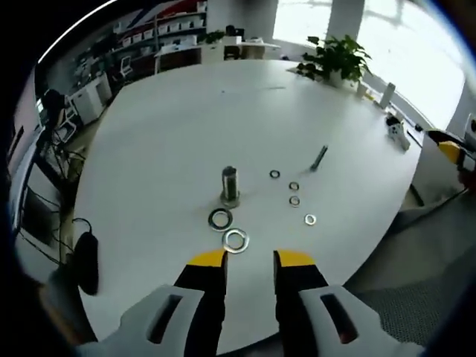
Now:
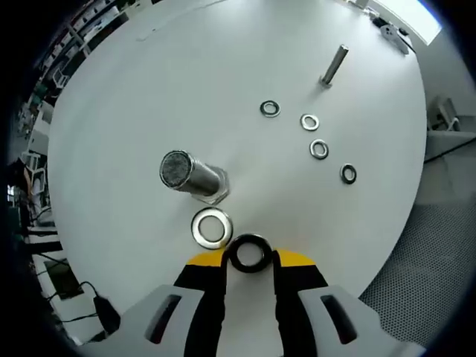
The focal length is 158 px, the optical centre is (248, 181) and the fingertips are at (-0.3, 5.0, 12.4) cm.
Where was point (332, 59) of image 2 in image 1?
[319, 153]
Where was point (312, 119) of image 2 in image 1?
[297, 185]
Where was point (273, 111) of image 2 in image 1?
[276, 176]
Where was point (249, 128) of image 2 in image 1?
[260, 180]
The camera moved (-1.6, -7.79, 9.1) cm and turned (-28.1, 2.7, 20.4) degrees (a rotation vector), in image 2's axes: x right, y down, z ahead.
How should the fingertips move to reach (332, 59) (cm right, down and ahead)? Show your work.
In image 1: (319, 153)
Lens distortion: too large to triangulate
Estimated depth ≈ 15.1 cm
Right of the camera ≈ 12.2 cm
Down from the camera ≈ -17.7 cm
Offset = (right, down, depth) − fingertips = (12.2, -17.7, 15.1) − (-0.3, 5.0, 12.4) = (12.5, -22.7, 2.7) cm
Between the fingers? no
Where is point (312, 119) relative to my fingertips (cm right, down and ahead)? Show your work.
In image 1: (297, 185)
Lens distortion: too large to triangulate
Estimated depth ≈ 13.7 cm
Right of the camera ≈ 6.4 cm
Down from the camera ≈ -6.1 cm
Offset = (right, down, depth) − fingertips = (6.4, -6.1, 13.7) − (-0.3, 5.0, 12.4) = (6.7, -11.1, 1.3) cm
Between the fingers? no
